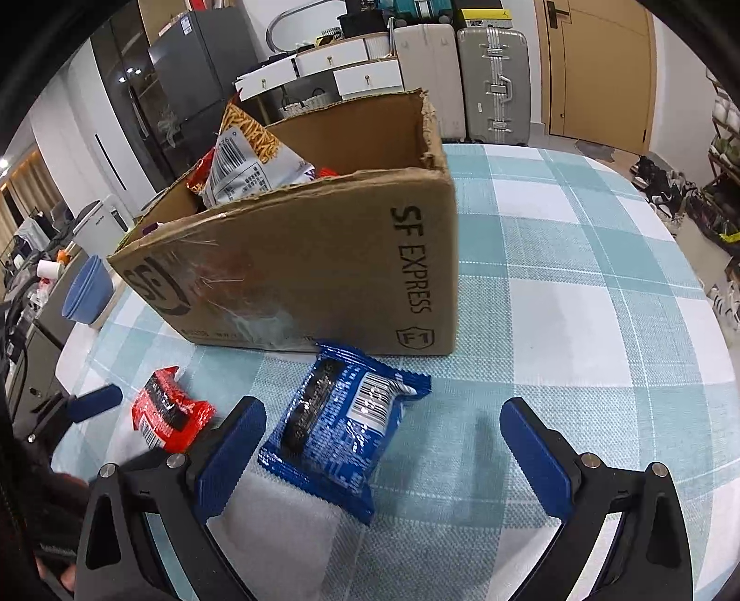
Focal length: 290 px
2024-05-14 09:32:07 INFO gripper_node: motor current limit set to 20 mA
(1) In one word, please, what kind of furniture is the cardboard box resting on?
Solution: Table
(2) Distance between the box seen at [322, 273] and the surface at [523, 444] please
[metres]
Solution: 0.11
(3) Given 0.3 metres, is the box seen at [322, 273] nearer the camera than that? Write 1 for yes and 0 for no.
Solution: 1
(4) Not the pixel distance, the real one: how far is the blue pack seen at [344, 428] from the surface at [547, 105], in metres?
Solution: 2.49
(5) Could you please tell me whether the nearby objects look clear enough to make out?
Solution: Yes, the nearby objects are bright and reasonably clear.
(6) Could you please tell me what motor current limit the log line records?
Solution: 20 mA
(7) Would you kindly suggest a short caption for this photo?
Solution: Snack packs beside a cardboard box
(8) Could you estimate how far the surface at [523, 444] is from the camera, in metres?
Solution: 0.08
